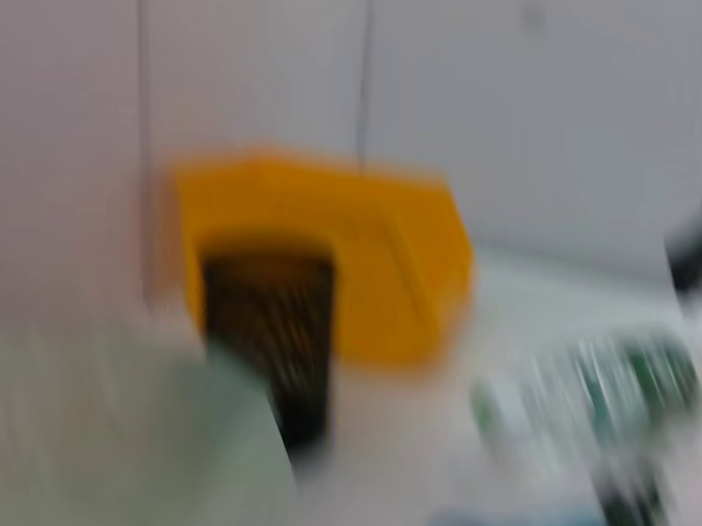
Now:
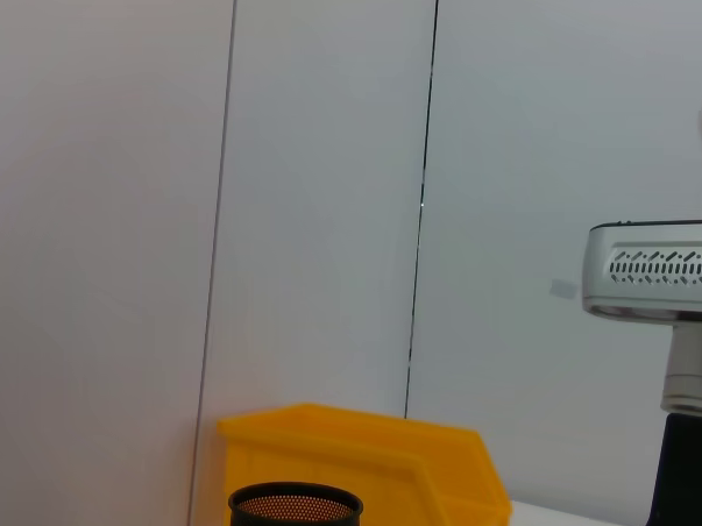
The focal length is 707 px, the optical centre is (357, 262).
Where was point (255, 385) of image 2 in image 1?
[205, 133]
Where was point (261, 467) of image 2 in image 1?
[220, 218]
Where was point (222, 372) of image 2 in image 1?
[168, 118]
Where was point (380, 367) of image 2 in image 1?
[334, 117]
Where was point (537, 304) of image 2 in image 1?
[504, 49]
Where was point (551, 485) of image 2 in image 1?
[501, 235]
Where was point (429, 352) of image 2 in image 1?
[385, 102]
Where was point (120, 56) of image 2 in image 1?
out of view
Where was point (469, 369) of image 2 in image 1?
[428, 121]
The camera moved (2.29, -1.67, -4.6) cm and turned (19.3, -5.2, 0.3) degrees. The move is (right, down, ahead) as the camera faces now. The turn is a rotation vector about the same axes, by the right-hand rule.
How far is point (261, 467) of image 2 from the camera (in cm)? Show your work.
Same point in image 1: (220, 218)
Lens distortion: small
Without the rotation = (220, 218) rotated by (-19.3, 5.2, -0.3) degrees = (283, 461)
Shift in x = 283 - 261 = 22 px
Pixels from centre = 283 - 357 = -74 px
Depth = (focal length · move right - pixels from centre · move ahead) / shift = (707 · 2.29 - (-74) · (-4.6)) / 22 = (1619.03 - 340.4) / 22 = 1278.63 / 22 = 58.1 cm
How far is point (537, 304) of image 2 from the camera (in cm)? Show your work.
Same point in image 1: (504, 49)
Lens distortion: small
Without the rotation = (504, 49) rotated by (-19.3, 5.2, -0.3) degrees = (565, 291)
Shift in x = 565 - 537 = 28 px
Pixels from centre = 565 - 357 = 208 px
Depth = (focal length · move right - pixels from centre · move ahead) / shift = (707 · 2.29 - 208 · (-4.6)) / 28 = (1619.03 - (-956.8)) / 28 = 2575.83 / 28 = 92.0 cm
